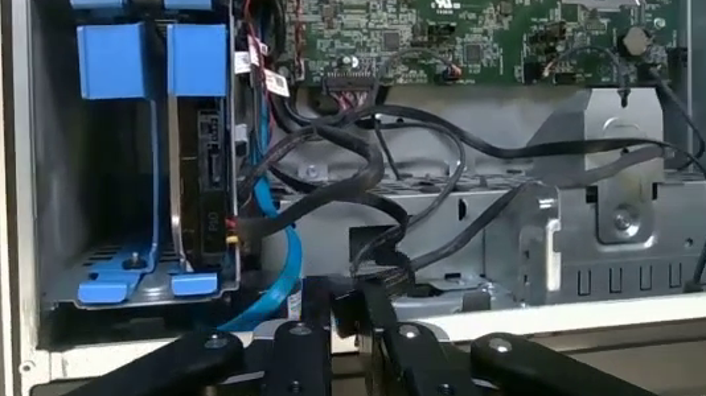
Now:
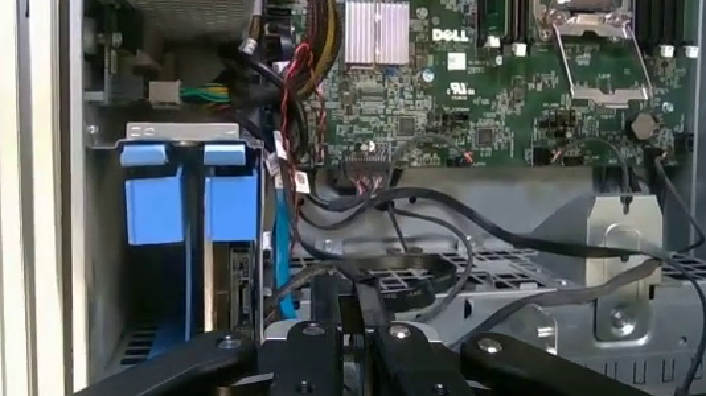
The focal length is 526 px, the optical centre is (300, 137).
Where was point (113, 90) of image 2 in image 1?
out of view
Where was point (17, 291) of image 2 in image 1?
out of view
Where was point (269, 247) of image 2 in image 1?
[244, 139]
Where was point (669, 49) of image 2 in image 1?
out of view
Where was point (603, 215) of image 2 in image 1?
[600, 108]
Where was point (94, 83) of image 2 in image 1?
out of view
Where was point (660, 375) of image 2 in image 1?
[667, 280]
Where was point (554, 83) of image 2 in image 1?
out of view
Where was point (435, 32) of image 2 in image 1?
out of view
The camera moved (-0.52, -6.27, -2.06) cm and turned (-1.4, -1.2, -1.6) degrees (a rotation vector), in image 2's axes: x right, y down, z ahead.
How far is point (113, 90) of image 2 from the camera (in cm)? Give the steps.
In image 1: out of view, so can't triangulate
Estimated depth ≈ 21.8 cm
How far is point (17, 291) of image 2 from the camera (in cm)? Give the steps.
In image 1: out of view, so can't triangulate
Estimated depth ≈ 34.8 cm
